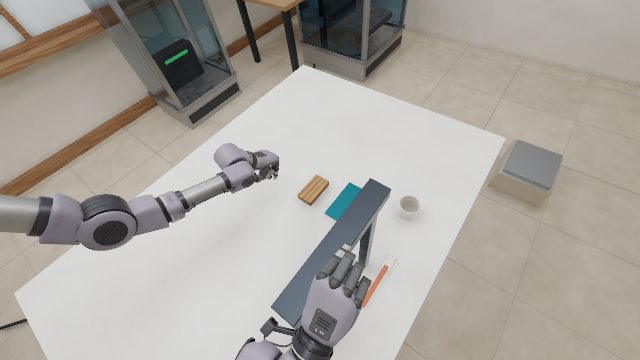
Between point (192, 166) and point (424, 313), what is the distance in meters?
1.53

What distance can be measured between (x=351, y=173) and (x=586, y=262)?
170.0cm

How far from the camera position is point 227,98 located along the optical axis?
284.0 centimetres

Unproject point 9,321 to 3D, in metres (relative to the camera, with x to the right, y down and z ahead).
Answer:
(-2.057, 0.937, 1.754)

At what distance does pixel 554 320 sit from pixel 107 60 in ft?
13.00

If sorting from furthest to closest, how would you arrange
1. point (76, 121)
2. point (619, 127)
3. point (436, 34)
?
point (436, 34) → point (76, 121) → point (619, 127)

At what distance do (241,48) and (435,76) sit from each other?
97.21 inches

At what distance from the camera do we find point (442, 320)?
154.4 centimetres

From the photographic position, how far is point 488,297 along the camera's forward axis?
1593 mm

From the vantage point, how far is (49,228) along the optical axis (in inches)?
17.79

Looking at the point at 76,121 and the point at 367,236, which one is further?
the point at 76,121

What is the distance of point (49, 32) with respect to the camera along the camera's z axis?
2.08 metres

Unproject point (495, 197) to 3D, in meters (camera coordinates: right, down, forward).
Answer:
(1.306, 0.130, 1.970)

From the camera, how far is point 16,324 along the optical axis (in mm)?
1718

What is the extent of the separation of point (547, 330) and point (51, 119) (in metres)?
4.01

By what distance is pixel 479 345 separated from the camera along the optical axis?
1.46 metres

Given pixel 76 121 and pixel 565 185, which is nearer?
pixel 565 185

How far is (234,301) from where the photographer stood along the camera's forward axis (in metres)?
0.90

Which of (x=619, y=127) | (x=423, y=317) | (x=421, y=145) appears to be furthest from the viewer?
(x=619, y=127)

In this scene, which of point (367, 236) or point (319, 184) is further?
point (319, 184)

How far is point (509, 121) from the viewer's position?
239.4cm

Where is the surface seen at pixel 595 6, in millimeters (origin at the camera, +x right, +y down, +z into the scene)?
(2423, -1526, 2328)

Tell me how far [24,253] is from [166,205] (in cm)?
247.1
